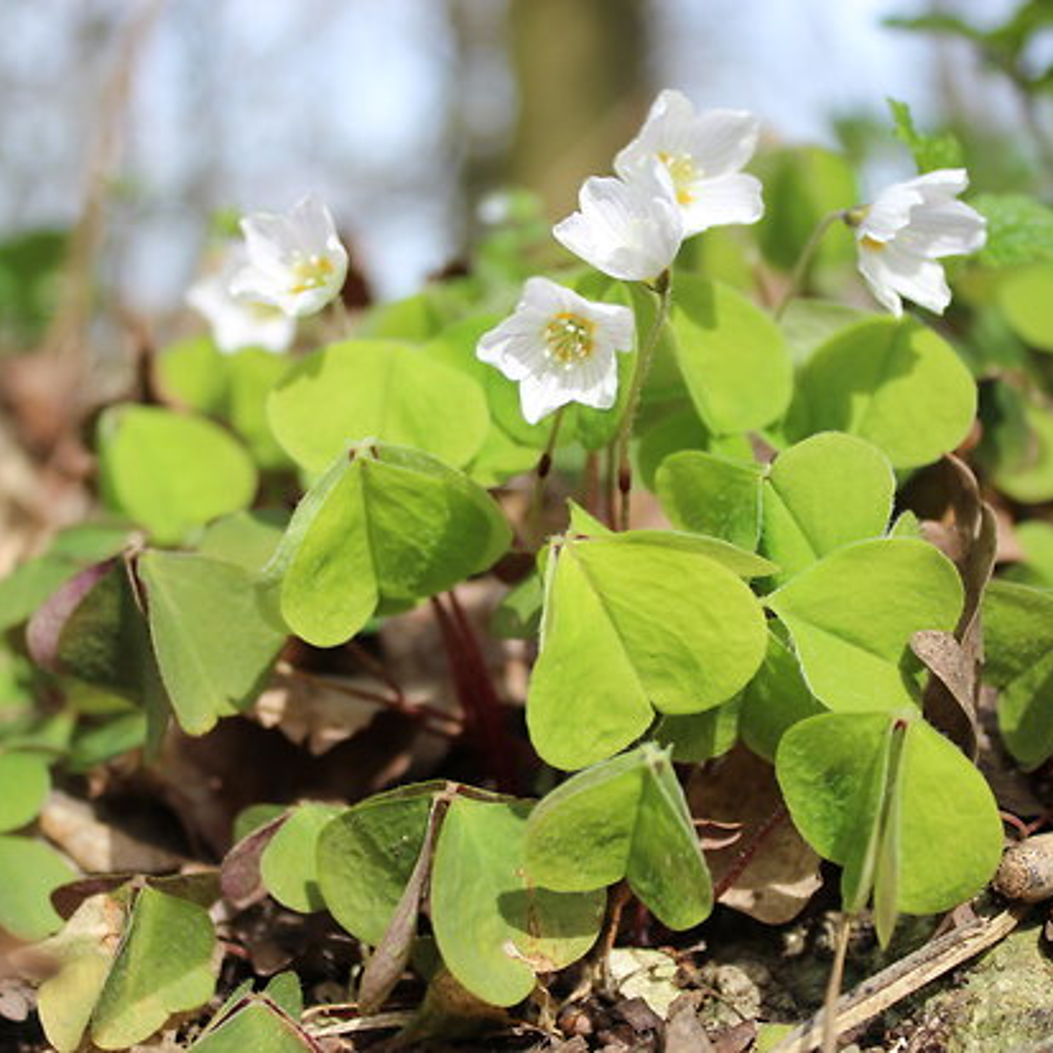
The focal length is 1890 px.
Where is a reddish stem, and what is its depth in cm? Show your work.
Position in the image: (475, 694)
Endpoints: (444, 592), (508, 791)
Size in pixels = sqrt((508 - 444)**2 + (791 - 592)**2) = 209 px
Physical size ~ 2.5 cm
Distance = focal length * physical size / size in pixels = 1890 * 2.5 / 209 = 22.6 cm
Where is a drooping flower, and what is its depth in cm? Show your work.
Position in the image: (559, 348)
Endpoints: (478, 348), (631, 348)
Size in pixels = 631 - 478 = 153 px
Physical size ~ 1.6 cm
Distance = focal length * physical size / size in pixels = 1890 * 1.6 / 153 = 19.8 cm
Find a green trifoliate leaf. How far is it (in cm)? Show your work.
Position in the image: (381, 541)
Endpoints: (279, 597), (483, 490)
Size in pixels = sqrt((483 - 279)**2 + (597 - 490)**2) = 230 px
Physical size ~ 2.5 cm
Distance = focal length * physical size / size in pixels = 1890 * 2.5 / 230 = 20.5 cm
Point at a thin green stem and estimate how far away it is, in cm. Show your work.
Position in the image: (636, 401)
Endpoints: (615, 529), (666, 271)
Size in pixels = sqrt((666 - 615)**2 + (529 - 271)**2) = 263 px
Physical size ~ 2.9 cm
Distance = focal length * physical size / size in pixels = 1890 * 2.9 / 263 = 20.8 cm
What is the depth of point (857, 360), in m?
0.222
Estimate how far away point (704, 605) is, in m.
0.190
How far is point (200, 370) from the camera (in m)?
0.280
